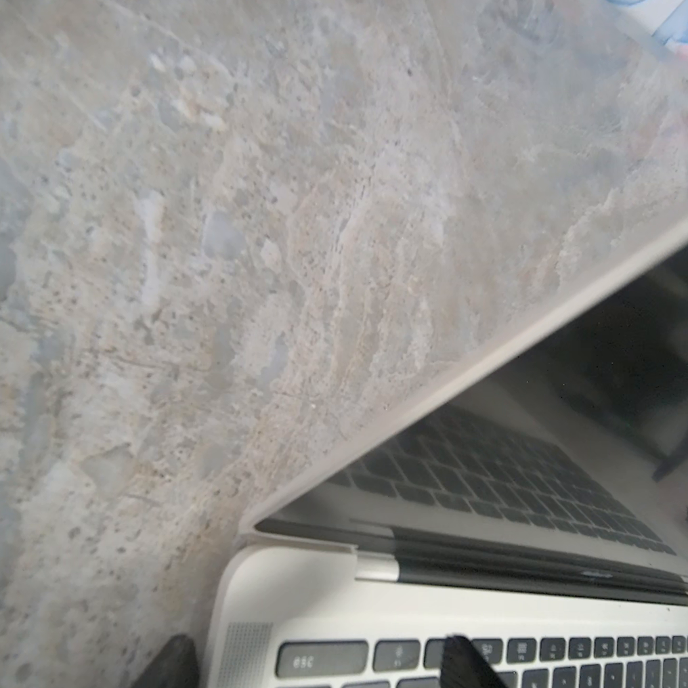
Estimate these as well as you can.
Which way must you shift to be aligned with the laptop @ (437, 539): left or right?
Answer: Right.
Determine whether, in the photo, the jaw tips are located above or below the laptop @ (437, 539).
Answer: Below.
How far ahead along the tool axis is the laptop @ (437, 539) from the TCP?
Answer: 0.8 inches.
